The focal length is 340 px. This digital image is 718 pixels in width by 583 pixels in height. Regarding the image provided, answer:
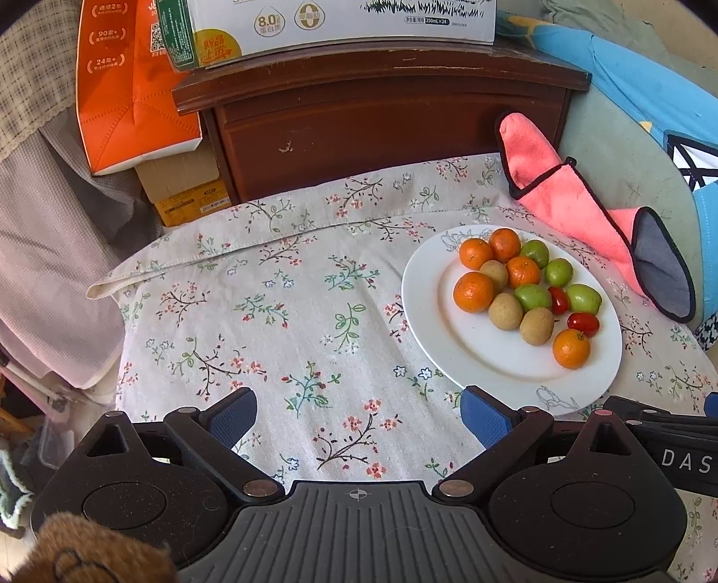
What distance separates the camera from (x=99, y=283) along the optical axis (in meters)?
0.296

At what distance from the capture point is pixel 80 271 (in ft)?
1.174

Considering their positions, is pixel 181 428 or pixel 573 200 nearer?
pixel 181 428

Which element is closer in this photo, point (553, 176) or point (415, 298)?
point (415, 298)

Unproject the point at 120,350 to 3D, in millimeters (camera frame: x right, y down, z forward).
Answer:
(-416, 69, 472)

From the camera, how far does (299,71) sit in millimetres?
240

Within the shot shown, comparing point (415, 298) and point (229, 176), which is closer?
point (415, 298)

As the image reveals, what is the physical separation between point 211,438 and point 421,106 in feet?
1.177

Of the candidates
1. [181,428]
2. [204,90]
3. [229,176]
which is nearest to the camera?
[181,428]

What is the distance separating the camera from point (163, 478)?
56 mm

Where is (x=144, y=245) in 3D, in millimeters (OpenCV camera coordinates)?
(-364, -109, 474)

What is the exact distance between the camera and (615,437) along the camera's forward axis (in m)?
0.069

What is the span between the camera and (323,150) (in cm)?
32.6

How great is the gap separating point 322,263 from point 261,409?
0.148 meters

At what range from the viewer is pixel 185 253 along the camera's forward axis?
1.042ft

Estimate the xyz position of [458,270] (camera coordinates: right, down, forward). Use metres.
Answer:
(0.089, -0.036, 0.292)

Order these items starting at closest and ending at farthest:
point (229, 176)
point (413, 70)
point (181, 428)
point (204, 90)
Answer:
point (181, 428)
point (204, 90)
point (413, 70)
point (229, 176)

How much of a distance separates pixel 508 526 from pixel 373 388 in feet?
0.612

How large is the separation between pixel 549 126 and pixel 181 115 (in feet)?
1.481

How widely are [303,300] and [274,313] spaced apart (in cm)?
2.7

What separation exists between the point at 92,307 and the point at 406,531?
1.821 feet

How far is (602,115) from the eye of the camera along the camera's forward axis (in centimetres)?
29.7

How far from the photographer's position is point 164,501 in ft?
0.163
